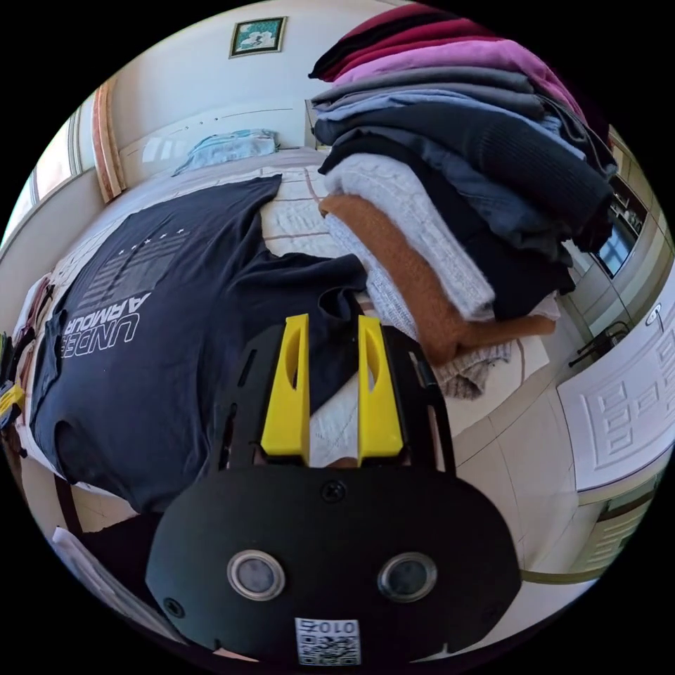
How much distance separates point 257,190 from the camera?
42.9 centimetres

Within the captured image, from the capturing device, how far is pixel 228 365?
0.160m

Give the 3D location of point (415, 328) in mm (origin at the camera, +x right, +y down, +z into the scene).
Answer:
(67, -13, 160)

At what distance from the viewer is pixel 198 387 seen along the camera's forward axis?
5.87 inches

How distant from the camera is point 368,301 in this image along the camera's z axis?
218 mm

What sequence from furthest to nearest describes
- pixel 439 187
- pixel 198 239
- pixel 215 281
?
pixel 198 239
pixel 215 281
pixel 439 187

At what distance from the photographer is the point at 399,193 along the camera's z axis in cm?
12.0

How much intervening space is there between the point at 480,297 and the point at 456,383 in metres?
0.102

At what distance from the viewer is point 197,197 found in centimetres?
42.6

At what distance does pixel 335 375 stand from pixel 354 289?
0.104 meters

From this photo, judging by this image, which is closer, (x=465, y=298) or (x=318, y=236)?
(x=465, y=298)

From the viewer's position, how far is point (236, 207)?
35.6cm

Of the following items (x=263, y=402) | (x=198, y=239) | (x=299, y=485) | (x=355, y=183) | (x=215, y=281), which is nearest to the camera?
(x=299, y=485)

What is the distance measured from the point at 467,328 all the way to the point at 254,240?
0.306m

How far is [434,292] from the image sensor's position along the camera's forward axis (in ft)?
0.418

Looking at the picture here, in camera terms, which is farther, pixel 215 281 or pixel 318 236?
pixel 318 236

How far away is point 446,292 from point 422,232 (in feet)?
0.144

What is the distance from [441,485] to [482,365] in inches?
6.79

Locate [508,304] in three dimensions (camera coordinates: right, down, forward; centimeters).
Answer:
(10.7, -2.4, 9.4)

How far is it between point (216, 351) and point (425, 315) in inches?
7.26

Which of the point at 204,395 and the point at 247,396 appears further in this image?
the point at 204,395

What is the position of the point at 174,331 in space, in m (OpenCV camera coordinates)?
(-0.182, -0.013, 0.174)

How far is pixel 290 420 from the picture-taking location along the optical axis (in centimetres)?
6.6
